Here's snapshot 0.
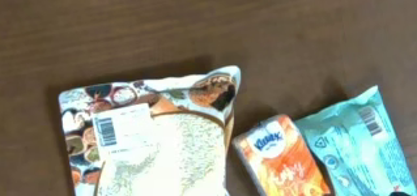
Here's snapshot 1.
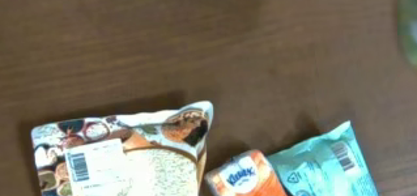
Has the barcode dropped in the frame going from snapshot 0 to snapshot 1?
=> yes
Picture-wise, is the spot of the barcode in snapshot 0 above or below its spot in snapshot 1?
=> above
